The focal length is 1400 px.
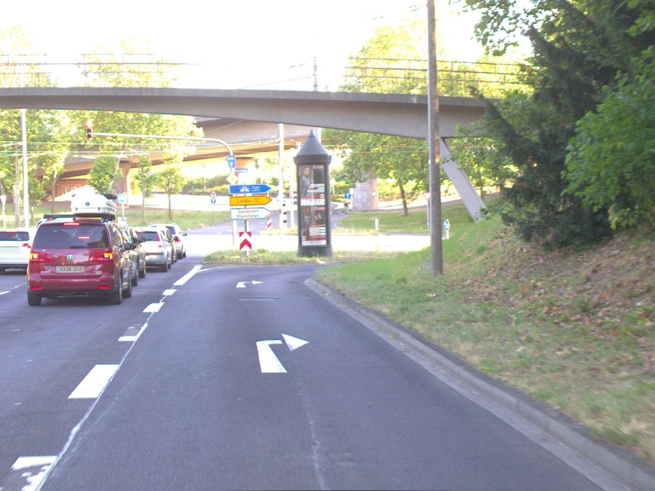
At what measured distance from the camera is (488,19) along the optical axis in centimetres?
3147

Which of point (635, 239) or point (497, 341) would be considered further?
point (635, 239)

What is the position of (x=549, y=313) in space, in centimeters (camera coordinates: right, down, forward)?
(289, 87, 1823)

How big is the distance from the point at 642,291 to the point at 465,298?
5524 mm

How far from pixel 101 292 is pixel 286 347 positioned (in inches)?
403

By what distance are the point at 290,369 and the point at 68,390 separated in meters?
2.64

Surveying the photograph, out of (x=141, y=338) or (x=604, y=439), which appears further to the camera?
(x=141, y=338)

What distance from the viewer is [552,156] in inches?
954

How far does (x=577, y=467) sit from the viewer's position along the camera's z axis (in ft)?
28.6

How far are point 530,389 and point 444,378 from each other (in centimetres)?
218

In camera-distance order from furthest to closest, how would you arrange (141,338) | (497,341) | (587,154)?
(587,154), (141,338), (497,341)

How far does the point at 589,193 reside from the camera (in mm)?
23499

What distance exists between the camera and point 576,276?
2179 cm

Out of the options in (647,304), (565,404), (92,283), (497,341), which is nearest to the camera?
(565,404)

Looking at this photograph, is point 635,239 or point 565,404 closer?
point 565,404

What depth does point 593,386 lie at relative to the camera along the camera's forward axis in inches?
452

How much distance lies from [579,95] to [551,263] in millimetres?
3129

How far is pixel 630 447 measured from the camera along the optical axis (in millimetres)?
8536

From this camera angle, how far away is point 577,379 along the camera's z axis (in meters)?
12.0

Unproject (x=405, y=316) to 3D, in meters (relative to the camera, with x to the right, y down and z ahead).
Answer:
(1.09, 0.98, 19.58)

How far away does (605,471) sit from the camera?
8.51 meters

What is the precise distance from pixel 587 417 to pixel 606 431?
2.29 feet

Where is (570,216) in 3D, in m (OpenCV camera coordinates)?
(4.16, -0.49, 23.94)
